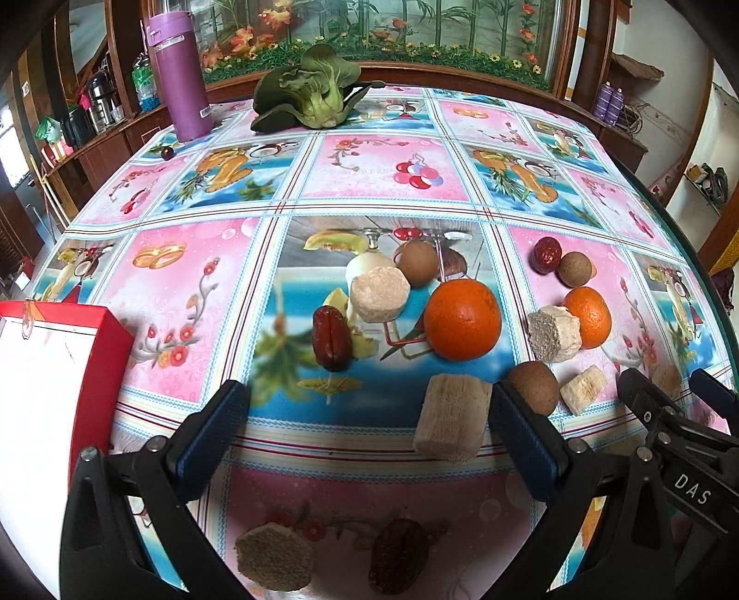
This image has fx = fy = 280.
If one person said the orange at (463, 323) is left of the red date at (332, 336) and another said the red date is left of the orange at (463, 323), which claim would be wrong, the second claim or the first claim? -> The first claim.
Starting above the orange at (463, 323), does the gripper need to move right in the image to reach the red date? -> No.
